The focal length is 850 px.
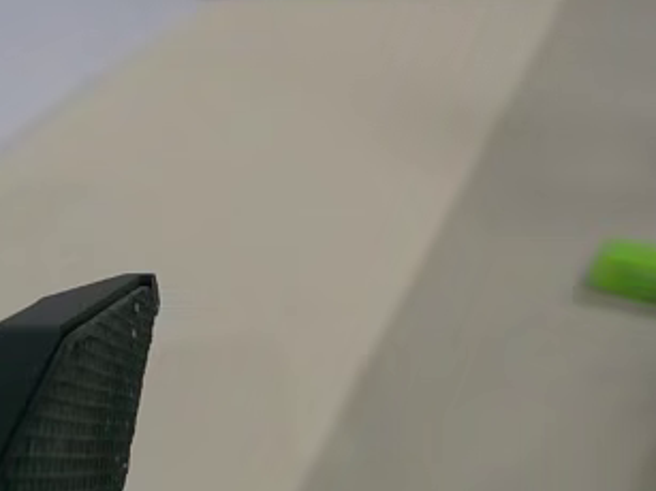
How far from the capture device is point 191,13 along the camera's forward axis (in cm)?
83.4

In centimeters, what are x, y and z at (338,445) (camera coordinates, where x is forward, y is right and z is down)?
(32.7, 0.4, 7.8)

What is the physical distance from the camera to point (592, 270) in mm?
380

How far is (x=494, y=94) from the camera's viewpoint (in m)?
0.568

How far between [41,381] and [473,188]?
415 millimetres

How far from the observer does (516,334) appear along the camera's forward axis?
1.173ft

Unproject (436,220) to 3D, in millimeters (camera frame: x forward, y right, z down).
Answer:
(450, 58, -13)

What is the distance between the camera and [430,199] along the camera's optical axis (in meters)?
0.472

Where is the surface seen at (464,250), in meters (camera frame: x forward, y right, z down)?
(0.420, 0.068, 0.003)

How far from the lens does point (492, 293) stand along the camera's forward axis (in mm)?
385

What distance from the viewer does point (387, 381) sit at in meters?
0.353

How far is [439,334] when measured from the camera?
0.371 meters

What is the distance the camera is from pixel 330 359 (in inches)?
14.69
